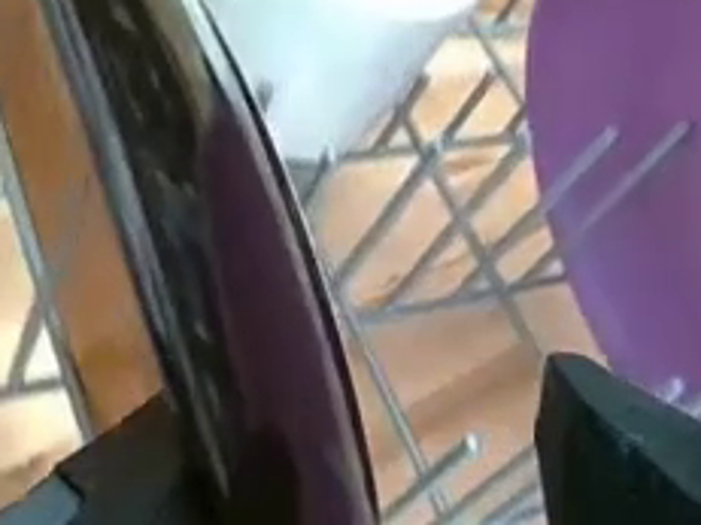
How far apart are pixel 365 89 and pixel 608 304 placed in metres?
0.117

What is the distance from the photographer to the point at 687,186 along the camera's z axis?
11.88 inches

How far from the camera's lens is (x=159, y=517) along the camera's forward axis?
69 millimetres

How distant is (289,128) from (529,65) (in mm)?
82

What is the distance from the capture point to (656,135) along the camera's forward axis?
11.91 inches

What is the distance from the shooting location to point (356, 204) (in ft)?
1.283

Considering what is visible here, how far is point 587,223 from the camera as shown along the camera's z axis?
34.5cm

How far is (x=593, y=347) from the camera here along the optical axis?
15.59 inches

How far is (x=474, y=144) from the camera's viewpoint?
42.3cm

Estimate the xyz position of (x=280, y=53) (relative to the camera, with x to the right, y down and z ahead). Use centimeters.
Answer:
(-2.2, -6.5, 30.3)

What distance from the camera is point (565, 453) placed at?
0.315 ft

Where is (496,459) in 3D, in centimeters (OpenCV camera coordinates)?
(5.0, 6.8, 35.0)

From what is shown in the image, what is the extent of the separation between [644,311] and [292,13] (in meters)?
0.154

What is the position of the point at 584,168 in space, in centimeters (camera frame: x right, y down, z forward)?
(7.7, -3.1, 33.1)

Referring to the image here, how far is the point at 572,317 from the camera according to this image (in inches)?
15.74

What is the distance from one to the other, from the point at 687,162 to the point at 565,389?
21.9 cm
